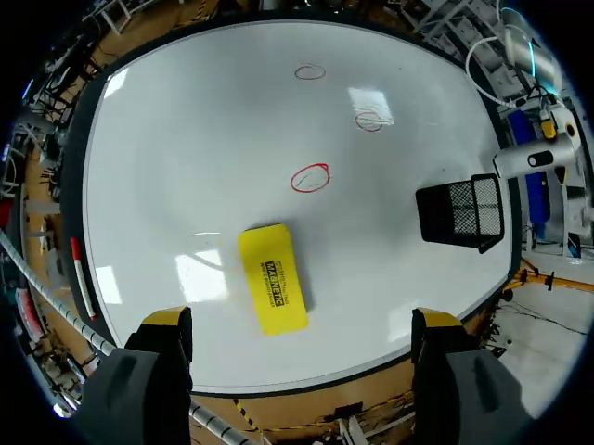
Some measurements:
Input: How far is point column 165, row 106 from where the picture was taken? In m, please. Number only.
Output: 0.176
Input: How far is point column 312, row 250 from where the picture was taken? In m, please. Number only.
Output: 0.208
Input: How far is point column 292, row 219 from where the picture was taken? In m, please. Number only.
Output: 0.204
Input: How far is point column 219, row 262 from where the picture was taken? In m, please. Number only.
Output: 0.194
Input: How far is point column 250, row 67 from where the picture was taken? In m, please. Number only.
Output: 0.191
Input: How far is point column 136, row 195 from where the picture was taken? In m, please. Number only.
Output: 0.175
